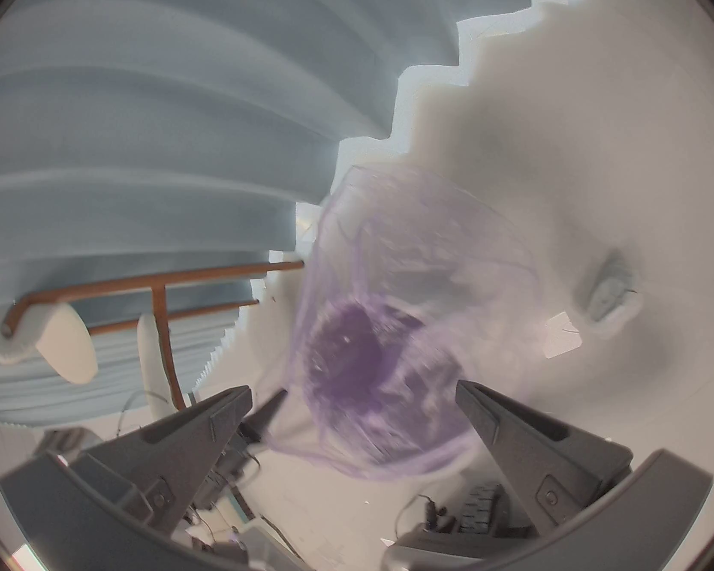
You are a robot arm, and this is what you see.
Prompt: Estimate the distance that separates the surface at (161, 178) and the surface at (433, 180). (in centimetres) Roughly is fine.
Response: Roughly 47 cm

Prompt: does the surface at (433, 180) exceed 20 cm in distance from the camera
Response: Yes

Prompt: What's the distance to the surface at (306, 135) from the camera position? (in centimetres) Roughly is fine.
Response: Roughly 38 cm

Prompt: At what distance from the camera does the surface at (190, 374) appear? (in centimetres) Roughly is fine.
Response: Roughly 150 cm

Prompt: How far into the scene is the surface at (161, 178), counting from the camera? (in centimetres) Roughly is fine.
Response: Roughly 25 cm

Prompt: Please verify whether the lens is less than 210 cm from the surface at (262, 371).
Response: Yes

